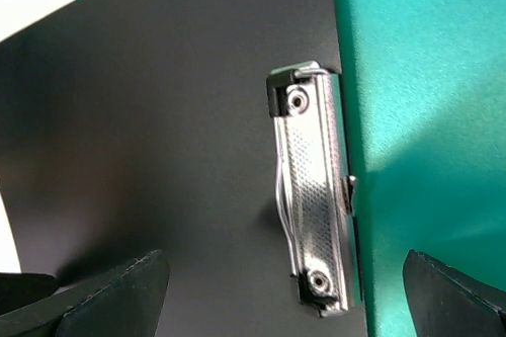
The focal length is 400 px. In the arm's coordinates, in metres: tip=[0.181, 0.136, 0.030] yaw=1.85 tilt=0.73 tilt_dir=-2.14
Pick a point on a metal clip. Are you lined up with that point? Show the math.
Metal clip: pixel (315, 201)
Spot straight below the gripper: (304, 245)
Offset right in the picture ~ 0.005 m
Offset up in the picture ~ 0.020 m
Picture right, in the arm's axes = (cos(yaw), sin(yaw)) = (cos(1.85), sin(1.85)) = (-0.276, 0.961)
Picture up, in the arm's axes = (-sin(yaw), cos(yaw)) = (-0.961, -0.276)
Move = offset right * picture right + offset up * picture up = 0.005 * (-0.276, 0.961) + 0.020 * (-0.961, -0.276) = (-0.021, -0.001) m
Goal = tip + move = (0.181, 0.136) + (-0.021, -0.001) = (0.160, 0.135) m
Distance to move = sqrt((-0.021)**2 + (-0.001)**2) = 0.021 m
Lined up (within 0.02 m)? 0.021 >= 0.02, so no
